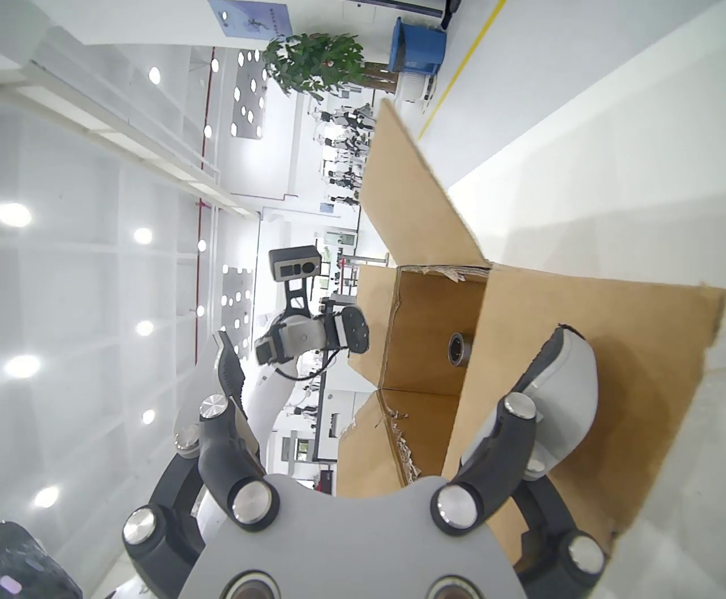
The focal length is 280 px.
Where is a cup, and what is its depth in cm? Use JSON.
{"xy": [457, 348], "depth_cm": 41.0}
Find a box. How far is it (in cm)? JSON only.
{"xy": [595, 318], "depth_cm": 13.5}
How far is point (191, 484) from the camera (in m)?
0.08
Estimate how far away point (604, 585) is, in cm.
21.1
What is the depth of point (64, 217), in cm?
298.2
